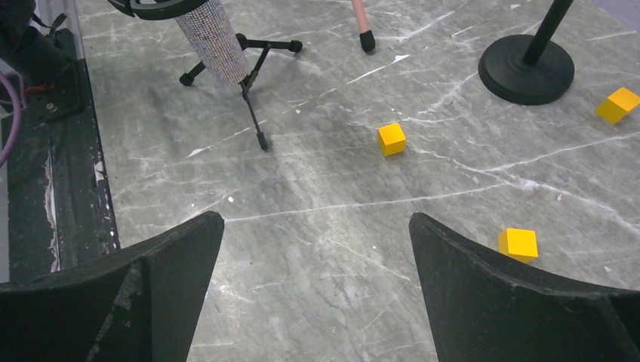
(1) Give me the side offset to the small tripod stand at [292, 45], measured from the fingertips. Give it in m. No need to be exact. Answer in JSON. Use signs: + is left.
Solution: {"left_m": 0.04}
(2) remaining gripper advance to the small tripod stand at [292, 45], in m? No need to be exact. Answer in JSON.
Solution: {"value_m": 0.36}
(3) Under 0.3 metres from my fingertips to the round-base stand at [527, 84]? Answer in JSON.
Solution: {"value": false}
